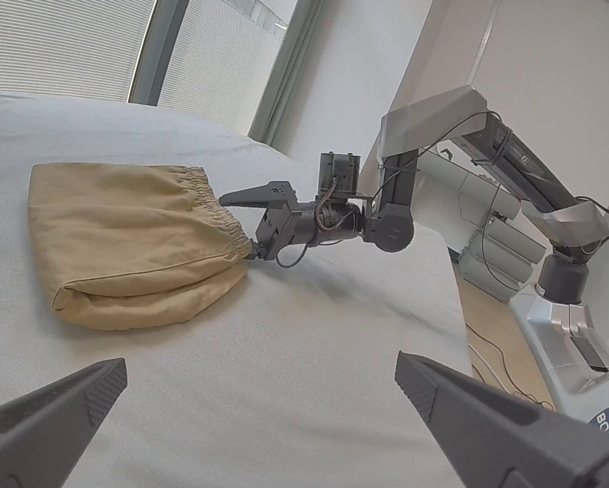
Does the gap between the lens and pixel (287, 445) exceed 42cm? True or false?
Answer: false
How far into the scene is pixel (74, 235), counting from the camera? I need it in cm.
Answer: 20.9cm
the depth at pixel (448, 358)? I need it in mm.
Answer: 411mm
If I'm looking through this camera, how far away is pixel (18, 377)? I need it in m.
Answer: 0.131m
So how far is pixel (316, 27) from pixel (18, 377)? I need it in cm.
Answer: 239.4cm
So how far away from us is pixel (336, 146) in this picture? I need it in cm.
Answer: 206.8cm
